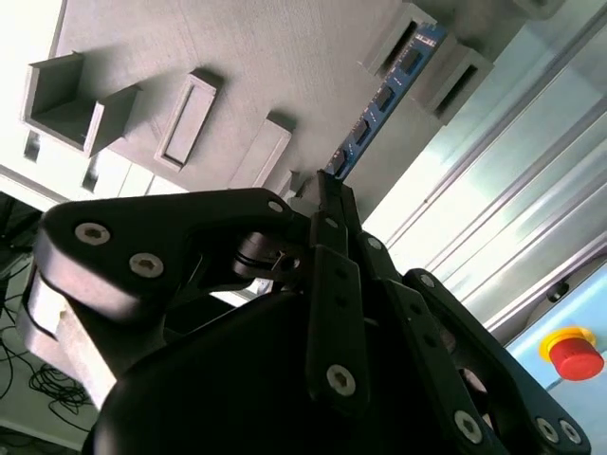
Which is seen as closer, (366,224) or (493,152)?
(493,152)

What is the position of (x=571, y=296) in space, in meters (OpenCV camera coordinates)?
(0.180, 0.048, 0.249)

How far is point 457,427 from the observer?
6.5 centimetres

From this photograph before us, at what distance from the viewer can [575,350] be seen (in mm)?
245

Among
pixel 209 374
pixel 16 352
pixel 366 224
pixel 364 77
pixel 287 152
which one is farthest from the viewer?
pixel 16 352

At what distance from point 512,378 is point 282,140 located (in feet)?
0.53

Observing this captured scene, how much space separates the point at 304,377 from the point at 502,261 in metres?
0.25

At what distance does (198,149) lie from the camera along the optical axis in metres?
0.23

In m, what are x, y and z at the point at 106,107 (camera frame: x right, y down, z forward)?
(-0.097, -0.058, 0.185)

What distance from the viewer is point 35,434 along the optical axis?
177.9 cm

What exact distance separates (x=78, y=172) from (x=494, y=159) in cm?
27.2

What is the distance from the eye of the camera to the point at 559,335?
0.840 ft

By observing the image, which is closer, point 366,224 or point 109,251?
point 109,251

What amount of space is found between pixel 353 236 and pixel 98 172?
20.4 centimetres

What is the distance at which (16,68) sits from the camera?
0.22 metres

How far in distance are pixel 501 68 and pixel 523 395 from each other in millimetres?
181

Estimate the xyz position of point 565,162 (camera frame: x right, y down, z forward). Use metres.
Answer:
(0.163, -0.039, 0.230)

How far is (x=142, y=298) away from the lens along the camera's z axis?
0.221ft

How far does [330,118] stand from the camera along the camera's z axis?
21.7 cm

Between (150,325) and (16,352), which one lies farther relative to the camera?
(16,352)

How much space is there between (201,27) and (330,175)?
112mm

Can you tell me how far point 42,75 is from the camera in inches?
7.13

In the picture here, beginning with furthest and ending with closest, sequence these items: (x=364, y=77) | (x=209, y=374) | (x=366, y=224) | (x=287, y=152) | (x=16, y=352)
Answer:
(x=16, y=352)
(x=366, y=224)
(x=287, y=152)
(x=364, y=77)
(x=209, y=374)
